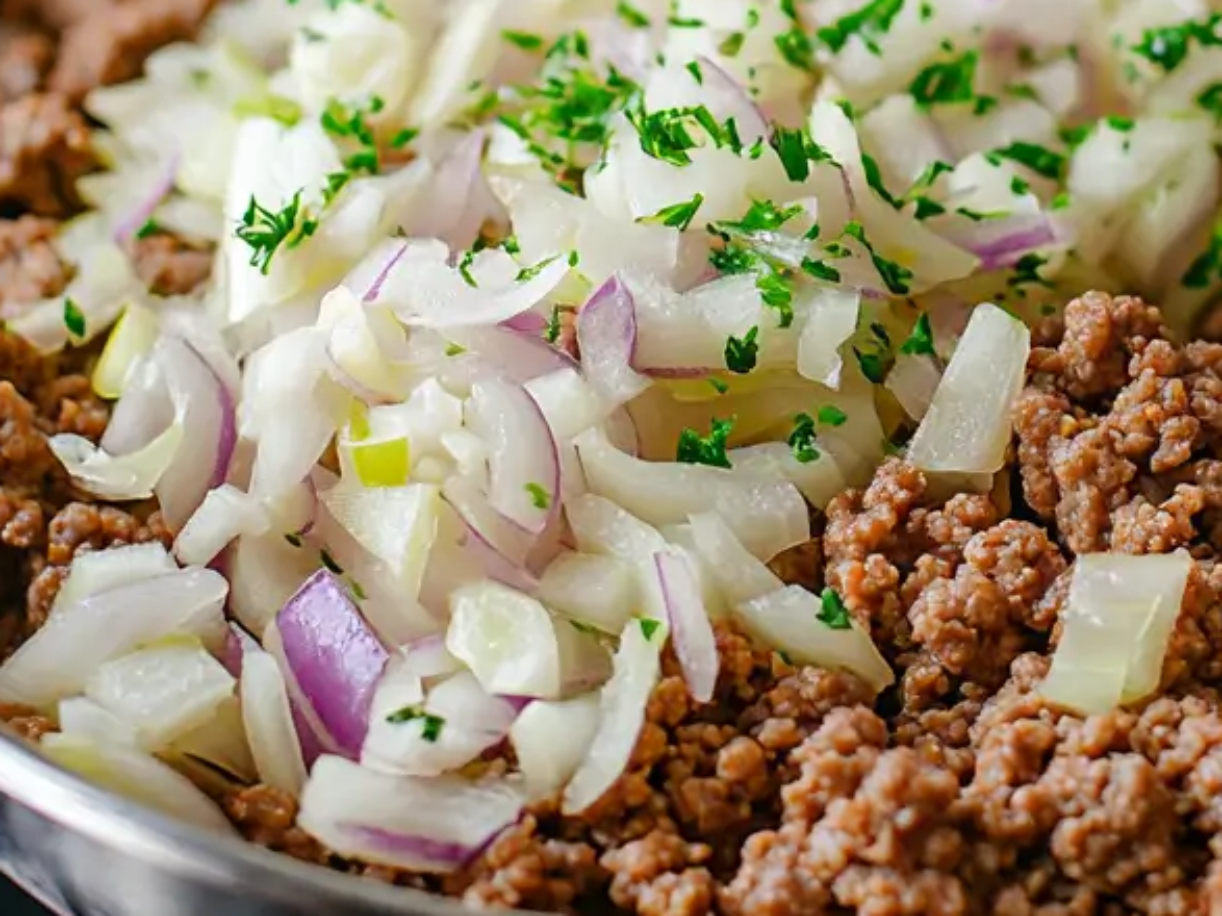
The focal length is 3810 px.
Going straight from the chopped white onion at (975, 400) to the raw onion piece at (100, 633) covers 3.8 in.
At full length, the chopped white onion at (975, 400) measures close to 0.7 in.
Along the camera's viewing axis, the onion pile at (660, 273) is 16.3 in out.
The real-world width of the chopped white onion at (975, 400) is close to 0.3 in.
